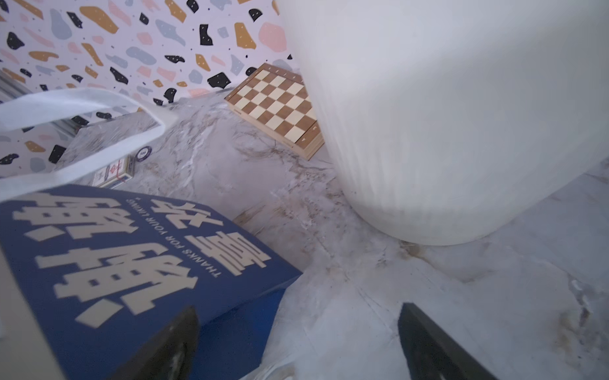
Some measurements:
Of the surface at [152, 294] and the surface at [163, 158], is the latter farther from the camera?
yes
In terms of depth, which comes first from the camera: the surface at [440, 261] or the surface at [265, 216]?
the surface at [440, 261]
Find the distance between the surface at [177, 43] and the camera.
48.2 cm
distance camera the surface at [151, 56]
50.6 cm
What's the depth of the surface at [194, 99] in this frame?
54.4 cm
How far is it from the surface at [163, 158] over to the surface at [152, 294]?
41.3 cm
